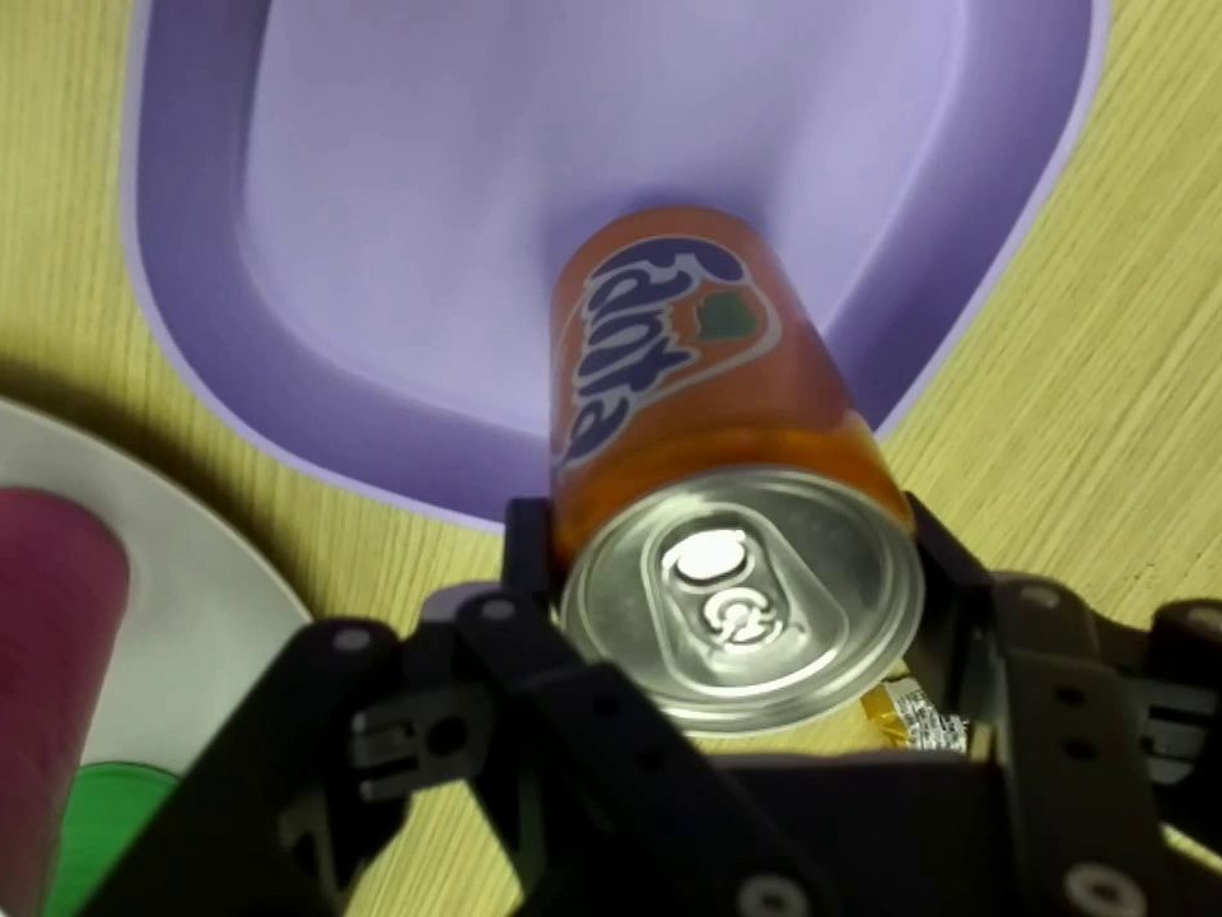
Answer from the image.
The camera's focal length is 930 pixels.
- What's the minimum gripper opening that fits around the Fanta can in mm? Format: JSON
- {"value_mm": 51}
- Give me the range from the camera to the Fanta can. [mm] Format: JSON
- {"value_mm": 139}
